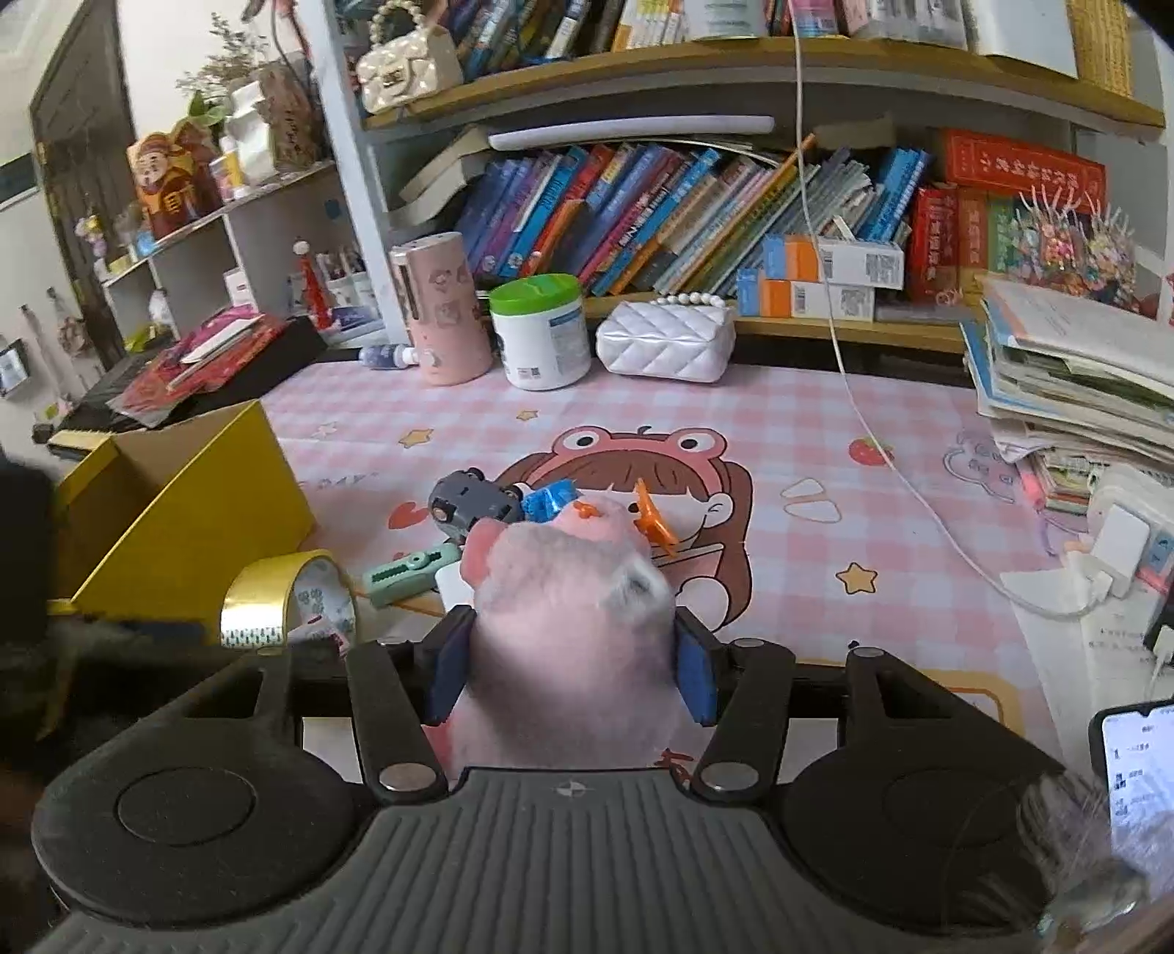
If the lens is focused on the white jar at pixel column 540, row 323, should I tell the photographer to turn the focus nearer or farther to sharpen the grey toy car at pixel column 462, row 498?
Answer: nearer
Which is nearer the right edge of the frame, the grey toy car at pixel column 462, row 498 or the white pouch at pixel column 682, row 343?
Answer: the white pouch
